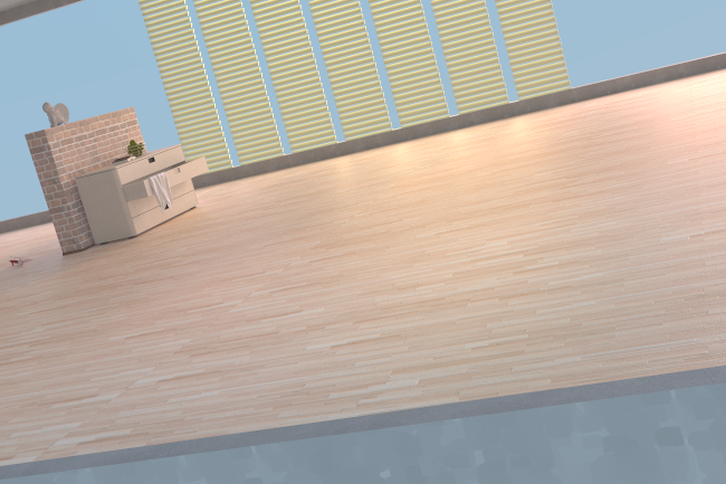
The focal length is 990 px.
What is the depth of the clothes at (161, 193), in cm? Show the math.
Edge pixels: (155, 174), (169, 208)
True span: about 31.3 cm
Apparent span = sqrt((169 - 155)^2 + (208 - 174)^2) = 37 px
Depth = focal length * true span / apparent span = 990 * 31.3 / 37 = 837.5 cm
